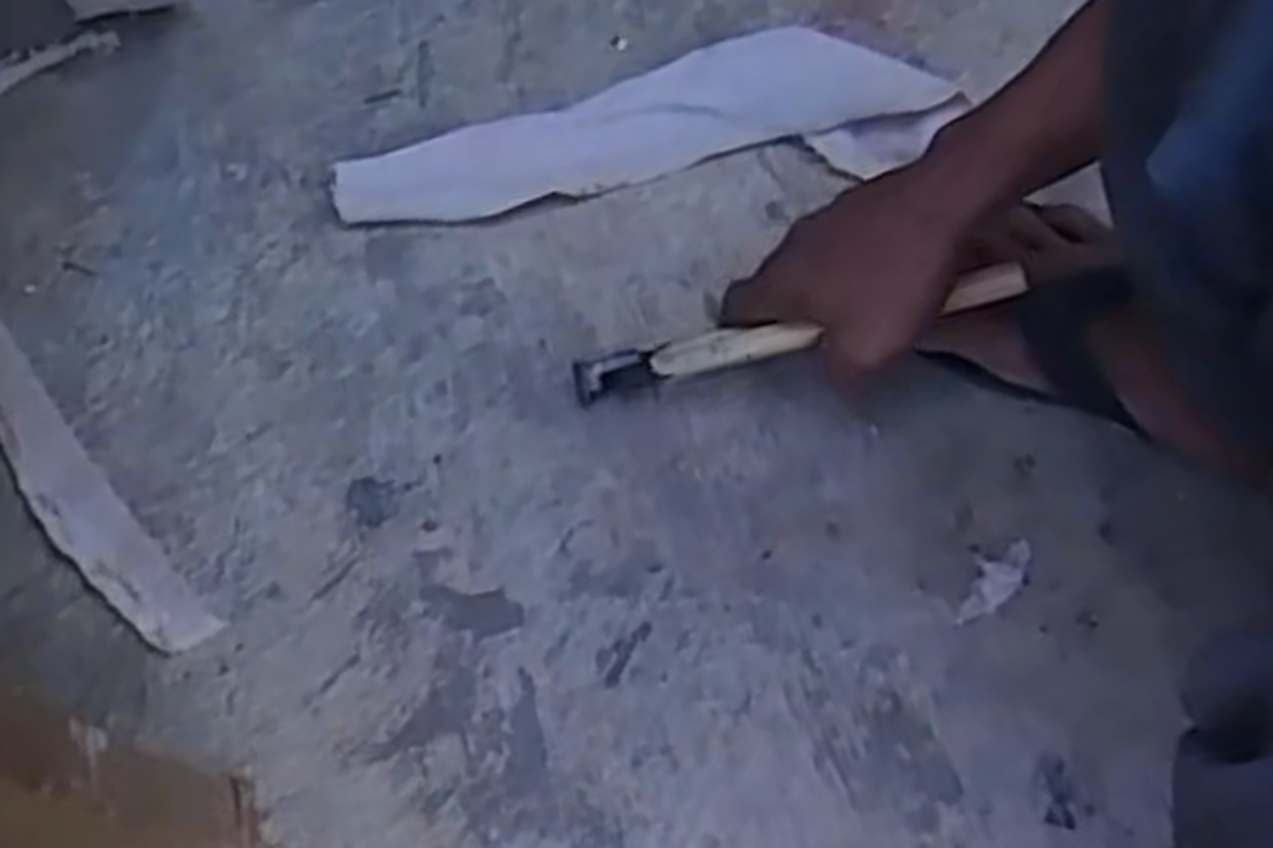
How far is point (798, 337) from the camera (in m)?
0.653
